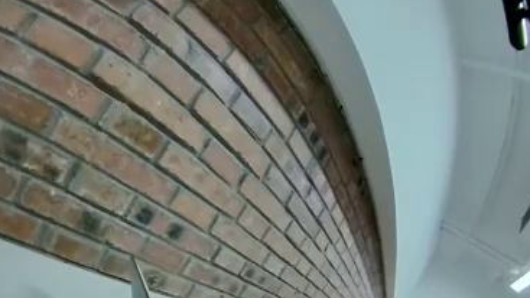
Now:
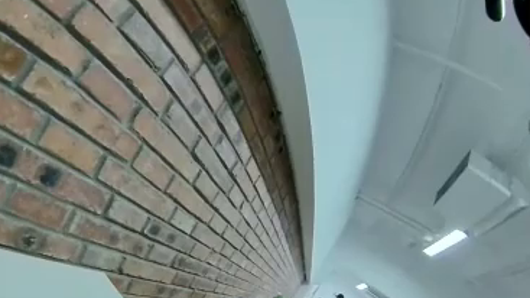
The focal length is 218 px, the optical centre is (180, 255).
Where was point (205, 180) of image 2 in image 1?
[295, 228]
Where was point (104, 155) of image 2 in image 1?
[217, 214]
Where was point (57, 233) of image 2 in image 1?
[174, 275]
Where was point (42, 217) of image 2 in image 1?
[165, 263]
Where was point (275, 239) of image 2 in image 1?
[356, 278]
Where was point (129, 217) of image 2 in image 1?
[230, 263]
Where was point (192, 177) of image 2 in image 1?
[284, 226]
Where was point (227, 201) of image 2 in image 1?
[313, 245]
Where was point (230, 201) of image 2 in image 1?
[315, 245]
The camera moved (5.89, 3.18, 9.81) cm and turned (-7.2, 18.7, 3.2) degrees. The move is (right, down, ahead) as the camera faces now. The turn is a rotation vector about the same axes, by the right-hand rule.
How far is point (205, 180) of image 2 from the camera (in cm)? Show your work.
Same point in image 1: (295, 228)
Lens distortion: too large to triangulate
Estimated depth ≈ 59.7 cm
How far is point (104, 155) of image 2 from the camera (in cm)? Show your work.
Same point in image 1: (217, 214)
Lens distortion: too large to triangulate
Estimated depth ≈ 37.1 cm
